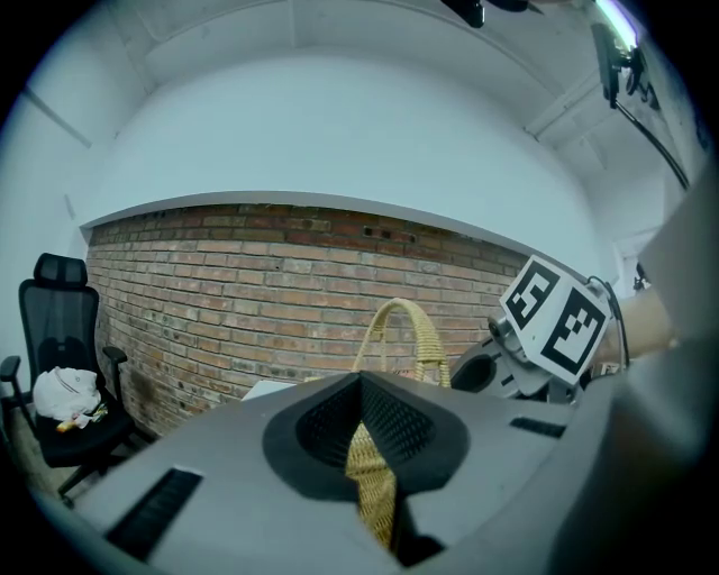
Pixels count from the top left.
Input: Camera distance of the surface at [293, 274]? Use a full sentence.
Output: The distance from the camera to the surface at [293, 274] is 62.5 centimetres.
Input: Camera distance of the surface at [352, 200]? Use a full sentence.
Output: The distance from the camera to the surface at [352, 200] is 55.1 centimetres.
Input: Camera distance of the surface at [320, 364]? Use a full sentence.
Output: The distance from the camera to the surface at [320, 364] is 61.1 centimetres.
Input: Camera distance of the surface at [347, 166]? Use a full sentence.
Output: The distance from the camera to the surface at [347, 166] is 53.7 centimetres.
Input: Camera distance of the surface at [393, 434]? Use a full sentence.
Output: The distance from the camera to the surface at [393, 434] is 6.6 centimetres.
